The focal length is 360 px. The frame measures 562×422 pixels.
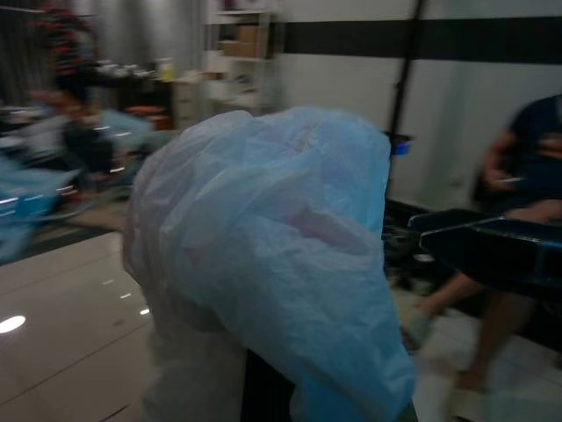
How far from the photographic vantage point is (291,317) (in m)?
0.102

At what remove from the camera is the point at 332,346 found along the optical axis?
102 mm

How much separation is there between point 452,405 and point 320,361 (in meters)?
1.087

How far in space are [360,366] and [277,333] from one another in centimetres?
2.6

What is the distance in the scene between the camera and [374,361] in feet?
0.334

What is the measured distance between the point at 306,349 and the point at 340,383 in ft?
0.049

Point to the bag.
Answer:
(272, 256)

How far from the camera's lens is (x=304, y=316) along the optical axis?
10.2cm

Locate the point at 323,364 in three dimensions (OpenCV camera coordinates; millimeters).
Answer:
(12, 45, 102)

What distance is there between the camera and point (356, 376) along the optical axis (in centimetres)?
10.2

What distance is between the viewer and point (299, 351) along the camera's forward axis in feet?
0.334

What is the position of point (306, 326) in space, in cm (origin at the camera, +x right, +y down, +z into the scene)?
(0.7, 3.4, 10.2)

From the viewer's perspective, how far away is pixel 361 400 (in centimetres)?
10.4

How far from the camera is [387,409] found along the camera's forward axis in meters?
0.103
